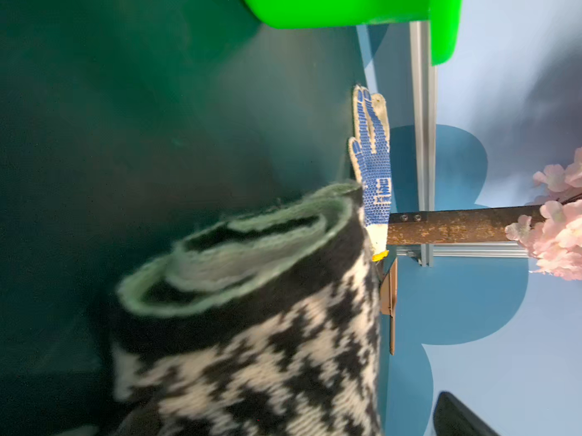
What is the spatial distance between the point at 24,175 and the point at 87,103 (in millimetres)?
25

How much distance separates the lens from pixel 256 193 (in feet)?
0.500

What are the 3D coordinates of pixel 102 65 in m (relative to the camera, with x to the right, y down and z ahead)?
(-0.054, -0.041, 0.084)

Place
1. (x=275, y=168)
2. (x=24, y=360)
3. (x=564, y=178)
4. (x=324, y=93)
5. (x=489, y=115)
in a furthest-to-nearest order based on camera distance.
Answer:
(x=489, y=115) > (x=564, y=178) > (x=324, y=93) > (x=275, y=168) > (x=24, y=360)

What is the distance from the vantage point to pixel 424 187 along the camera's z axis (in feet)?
1.764

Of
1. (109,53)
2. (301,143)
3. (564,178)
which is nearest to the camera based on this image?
(109,53)

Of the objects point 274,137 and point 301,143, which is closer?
point 274,137

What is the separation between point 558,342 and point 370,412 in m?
0.793

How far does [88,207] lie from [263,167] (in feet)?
0.304

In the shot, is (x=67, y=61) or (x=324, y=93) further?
(x=324, y=93)

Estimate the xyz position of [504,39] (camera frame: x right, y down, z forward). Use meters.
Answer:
(0.270, -0.211, 0.362)

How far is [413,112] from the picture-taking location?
1.422 ft

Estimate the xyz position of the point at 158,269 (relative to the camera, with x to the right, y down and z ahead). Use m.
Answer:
(-0.043, 0.016, 0.090)

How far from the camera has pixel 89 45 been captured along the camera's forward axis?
8.1cm

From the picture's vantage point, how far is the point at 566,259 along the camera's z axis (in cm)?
36.3

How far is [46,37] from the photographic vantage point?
0.072 metres

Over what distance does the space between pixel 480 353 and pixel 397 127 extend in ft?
1.787

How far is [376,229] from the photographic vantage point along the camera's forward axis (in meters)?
0.355

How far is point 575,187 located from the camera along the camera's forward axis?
0.358 metres

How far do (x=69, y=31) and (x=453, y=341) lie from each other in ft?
2.691

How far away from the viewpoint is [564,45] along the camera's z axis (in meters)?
0.353

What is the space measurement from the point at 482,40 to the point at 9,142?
1.567ft

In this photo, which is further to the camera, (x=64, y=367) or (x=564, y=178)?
(x=564, y=178)
